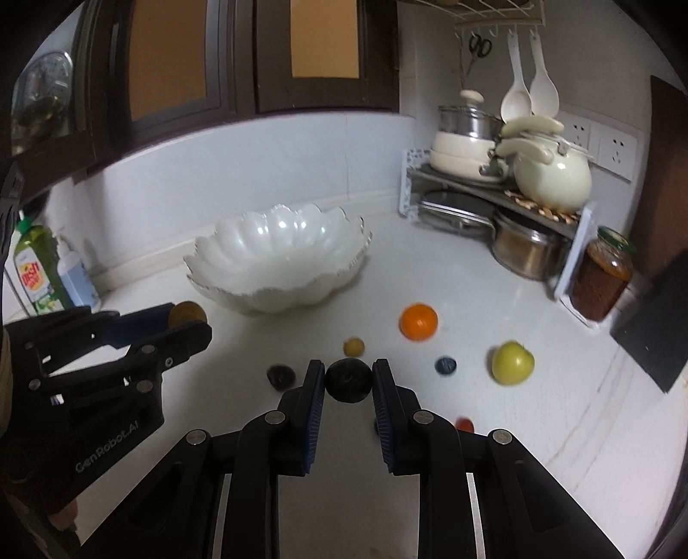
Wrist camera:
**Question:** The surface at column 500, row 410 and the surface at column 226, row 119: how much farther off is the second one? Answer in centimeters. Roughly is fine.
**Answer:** 22

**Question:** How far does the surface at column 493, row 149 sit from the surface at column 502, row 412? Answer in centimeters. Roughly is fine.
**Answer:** 43

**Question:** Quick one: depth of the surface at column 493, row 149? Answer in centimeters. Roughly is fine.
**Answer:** 38

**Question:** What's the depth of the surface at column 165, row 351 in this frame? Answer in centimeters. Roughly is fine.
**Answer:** 10

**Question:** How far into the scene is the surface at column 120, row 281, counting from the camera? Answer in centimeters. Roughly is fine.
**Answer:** 41

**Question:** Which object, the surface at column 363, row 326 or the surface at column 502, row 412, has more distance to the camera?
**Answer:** surface at column 363, row 326

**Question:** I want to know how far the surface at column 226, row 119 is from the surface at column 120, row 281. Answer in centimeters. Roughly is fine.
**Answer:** 42

